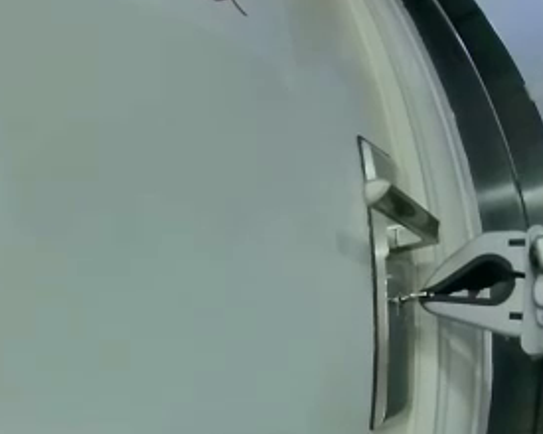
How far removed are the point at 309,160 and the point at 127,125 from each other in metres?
0.17

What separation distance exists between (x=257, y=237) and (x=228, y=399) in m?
0.12

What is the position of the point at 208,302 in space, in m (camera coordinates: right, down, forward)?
(-0.040, 0.055, 0.186)

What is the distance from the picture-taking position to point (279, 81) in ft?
1.06

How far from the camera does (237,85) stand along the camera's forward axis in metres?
0.28

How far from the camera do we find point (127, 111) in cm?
19.7

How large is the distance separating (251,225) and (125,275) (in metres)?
0.10

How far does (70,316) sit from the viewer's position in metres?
0.13

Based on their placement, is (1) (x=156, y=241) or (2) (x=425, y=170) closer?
(1) (x=156, y=241)

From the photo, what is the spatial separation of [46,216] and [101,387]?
10.4 cm

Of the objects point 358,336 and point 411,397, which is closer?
point 358,336

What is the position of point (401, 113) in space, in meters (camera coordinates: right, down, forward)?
(0.196, -0.159, 0.459)

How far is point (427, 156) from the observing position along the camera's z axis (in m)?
0.44

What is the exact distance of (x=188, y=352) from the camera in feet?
0.54

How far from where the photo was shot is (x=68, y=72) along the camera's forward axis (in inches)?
7.05

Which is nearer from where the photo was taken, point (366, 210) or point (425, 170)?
point (366, 210)

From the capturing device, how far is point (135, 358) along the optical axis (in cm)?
14.3
